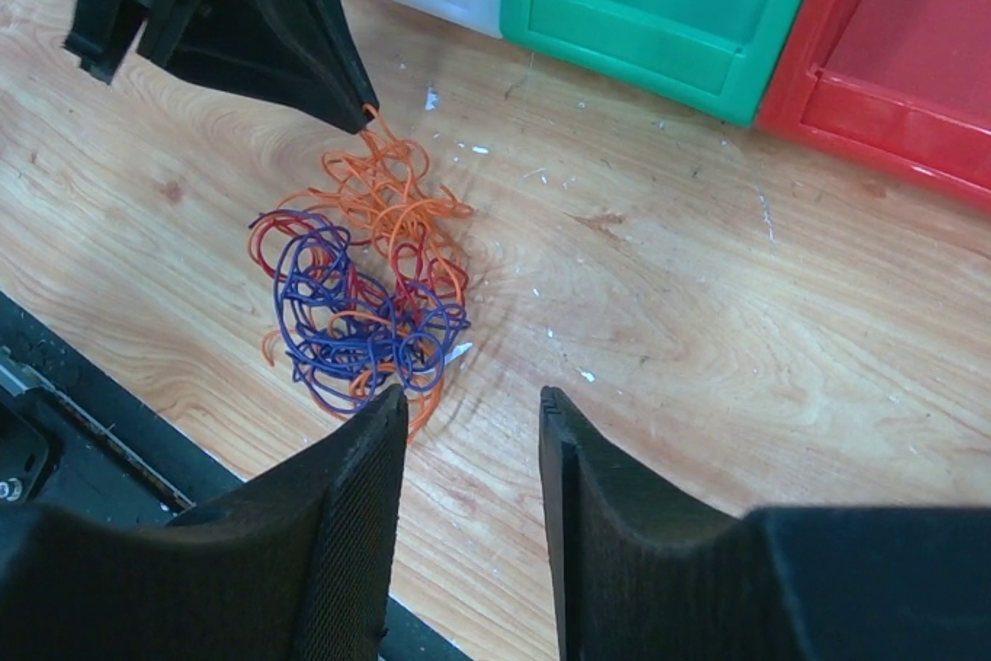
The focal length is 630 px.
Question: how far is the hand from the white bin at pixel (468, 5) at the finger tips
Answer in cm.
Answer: 21.5 centimeters

